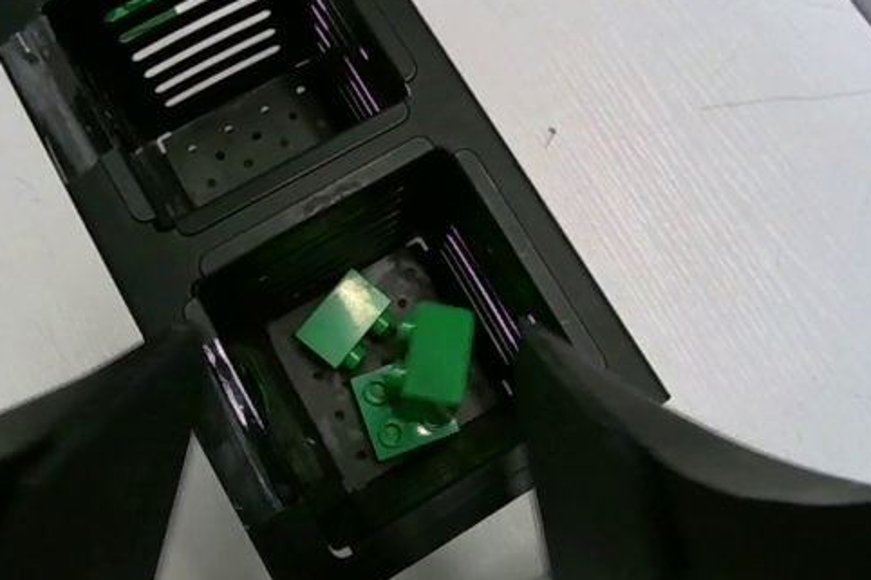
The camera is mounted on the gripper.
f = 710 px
Is rightward gripper motion going to take it away from the black container located at <262, 130>?

Yes

If the robot picked up the small green lego located at <355, 311>, which way would it have to carry it in the image to reach the black container located at <262, 130>, down or up?

Up

